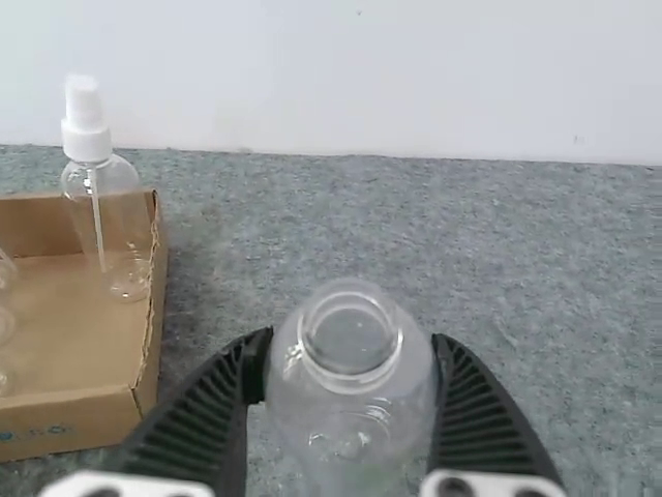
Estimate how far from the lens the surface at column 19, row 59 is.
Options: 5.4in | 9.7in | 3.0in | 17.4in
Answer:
17.4in
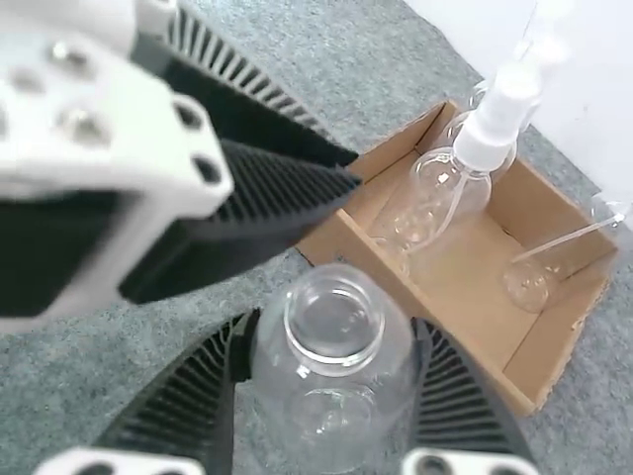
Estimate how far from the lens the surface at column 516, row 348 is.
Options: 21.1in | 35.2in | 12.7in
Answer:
12.7in
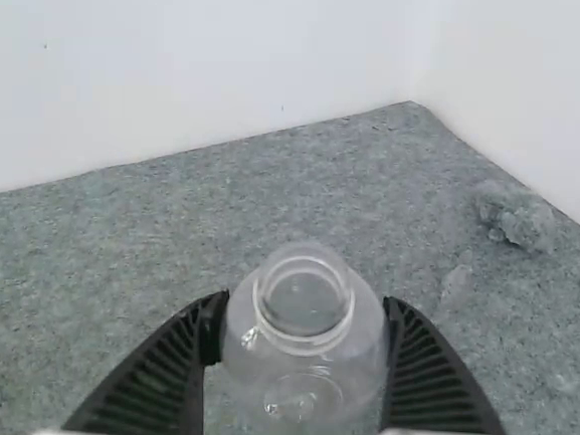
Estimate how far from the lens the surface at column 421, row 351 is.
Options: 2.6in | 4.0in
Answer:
4.0in
